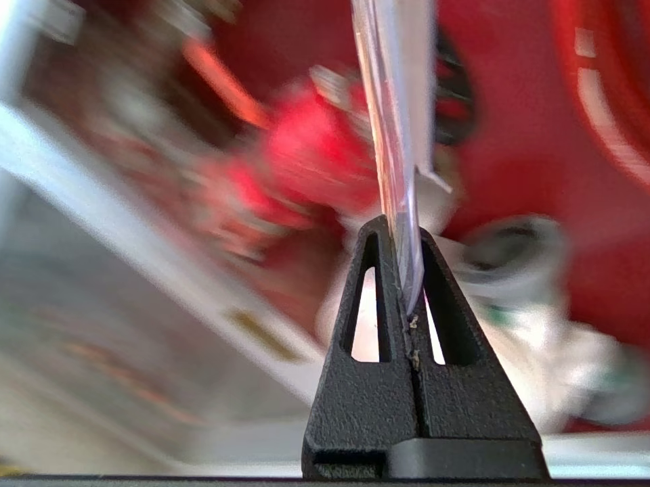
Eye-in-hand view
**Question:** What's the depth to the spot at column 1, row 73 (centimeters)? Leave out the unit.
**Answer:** 34

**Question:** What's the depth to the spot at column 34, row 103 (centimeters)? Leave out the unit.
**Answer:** 37

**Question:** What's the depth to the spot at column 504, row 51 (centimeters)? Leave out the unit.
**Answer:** 34

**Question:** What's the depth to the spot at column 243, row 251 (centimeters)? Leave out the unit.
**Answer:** 45

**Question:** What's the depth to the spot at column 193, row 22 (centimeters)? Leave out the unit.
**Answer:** 33

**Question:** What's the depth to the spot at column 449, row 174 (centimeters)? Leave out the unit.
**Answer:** 43

